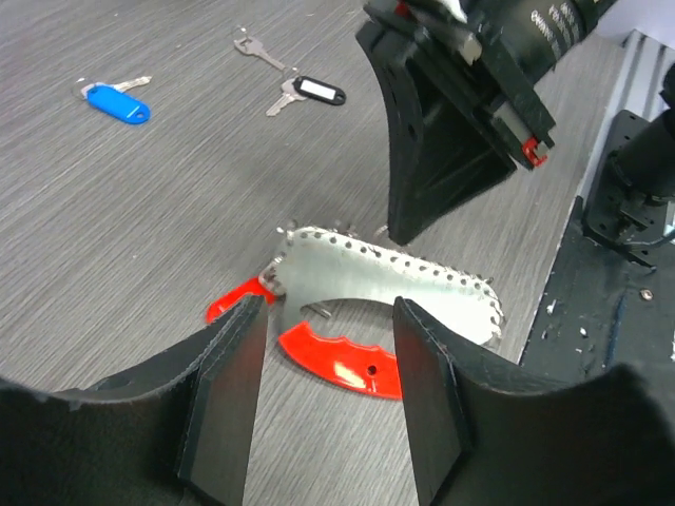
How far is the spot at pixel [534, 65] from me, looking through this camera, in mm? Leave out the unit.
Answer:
178
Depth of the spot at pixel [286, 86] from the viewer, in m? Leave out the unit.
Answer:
0.36
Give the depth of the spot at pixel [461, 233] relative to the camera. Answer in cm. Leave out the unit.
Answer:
33
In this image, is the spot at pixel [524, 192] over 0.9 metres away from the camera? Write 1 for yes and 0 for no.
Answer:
0
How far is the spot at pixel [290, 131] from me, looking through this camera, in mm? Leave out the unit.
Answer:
341
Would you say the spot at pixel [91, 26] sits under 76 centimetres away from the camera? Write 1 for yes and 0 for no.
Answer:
1
